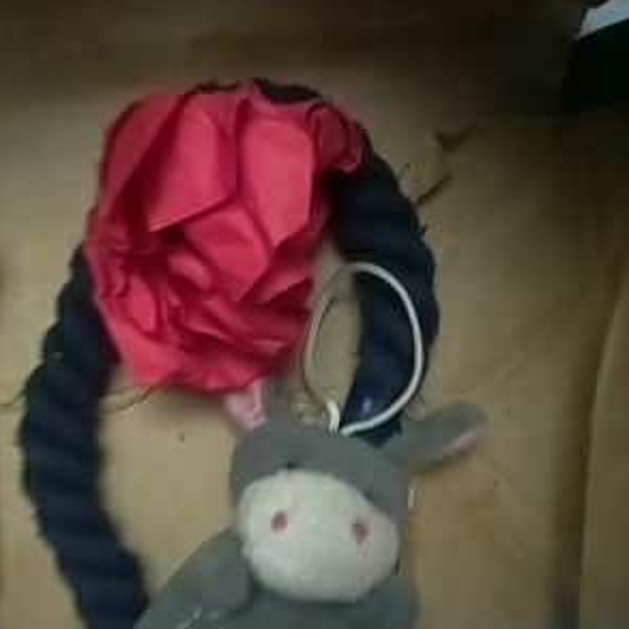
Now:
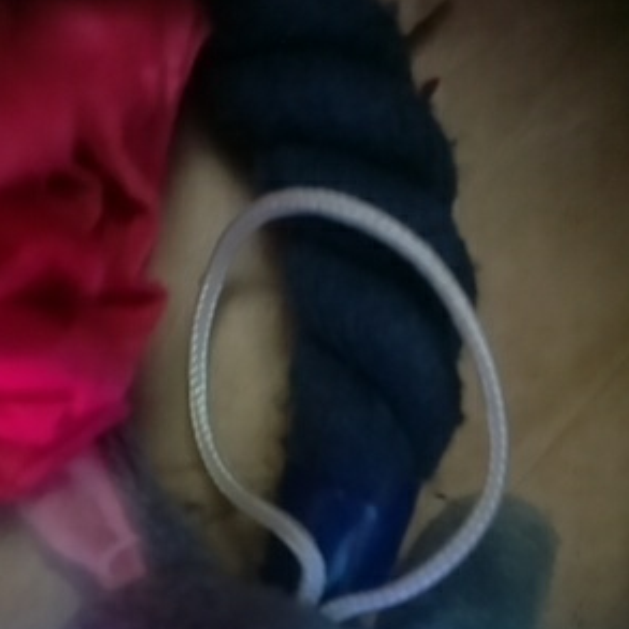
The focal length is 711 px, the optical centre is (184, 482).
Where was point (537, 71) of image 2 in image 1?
[492, 197]
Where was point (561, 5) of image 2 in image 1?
[505, 163]
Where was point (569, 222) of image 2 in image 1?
[511, 268]
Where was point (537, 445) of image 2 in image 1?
[498, 376]
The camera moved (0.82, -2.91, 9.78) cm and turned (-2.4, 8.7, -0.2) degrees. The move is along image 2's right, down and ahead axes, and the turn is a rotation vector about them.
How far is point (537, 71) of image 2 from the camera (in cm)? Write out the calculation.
Match in image 1: (492, 197)
Lens distortion: too large to triangulate
Estimated depth ≈ 8.0 cm
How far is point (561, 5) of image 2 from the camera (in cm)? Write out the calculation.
Match in image 1: (505, 163)
Lens distortion: too large to triangulate
Estimated depth ≈ 7.9 cm
